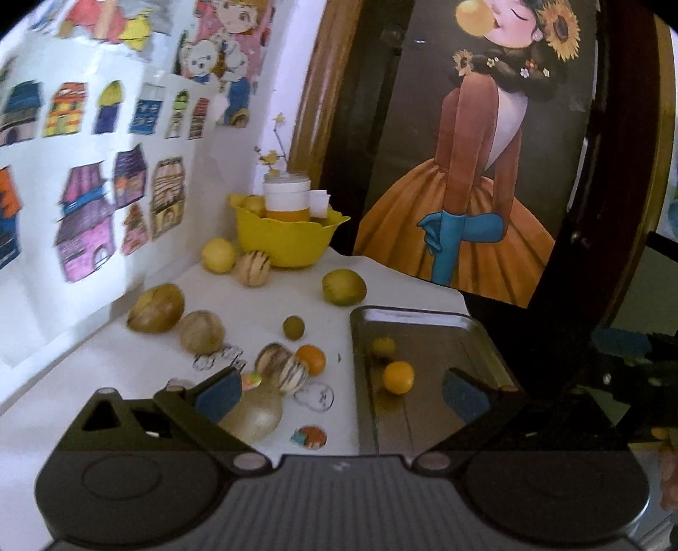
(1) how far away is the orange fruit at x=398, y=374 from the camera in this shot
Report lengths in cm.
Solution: 31.7 cm
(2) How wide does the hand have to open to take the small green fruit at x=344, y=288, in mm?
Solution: 65 mm
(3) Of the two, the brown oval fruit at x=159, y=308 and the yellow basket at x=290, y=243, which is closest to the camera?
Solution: the brown oval fruit
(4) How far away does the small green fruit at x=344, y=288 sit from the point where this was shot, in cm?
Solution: 46.1 cm
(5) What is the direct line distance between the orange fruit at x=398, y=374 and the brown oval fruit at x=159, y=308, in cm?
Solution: 26.7 cm
